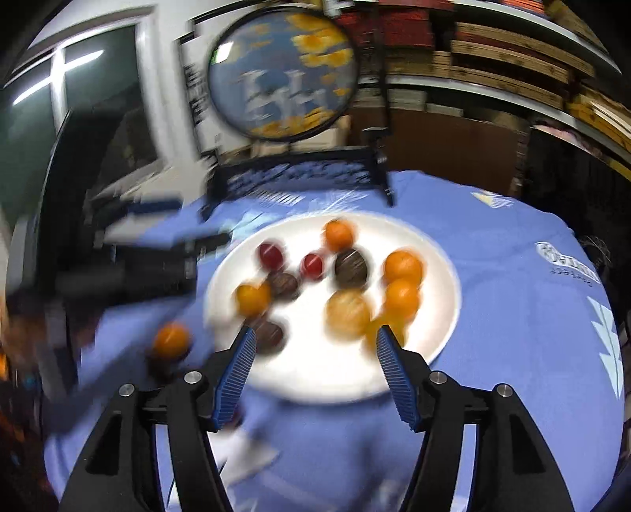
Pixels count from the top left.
<question>Pick the farther one: the surface at (488, 95) or the surface at (420, 195).</question>
<answer>I think the surface at (488, 95).</answer>
<question>From where this photo was taken, how far away is the surface at (189, 276)? No need to be exact.</question>
<answer>It's about 118 mm away.</answer>
<question>Give the depth of the surface at (320, 93) relative to the camera. No need to be exact.</question>
<answer>361 mm.</answer>
<question>What's the camera's distance to the surface at (161, 261)? No need to be exact.</question>
<answer>Depth: 114 mm.</answer>
<question>Judging from the image, how far is the surface at (420, 195) from the surface at (233, 216)? No need to be exact.</question>
<answer>That's roughly 375 mm.</answer>
<question>For the surface at (233, 216) and the surface at (223, 303), which is farther from the camera?</question>
<answer>The surface at (233, 216) lies farther out.</answer>
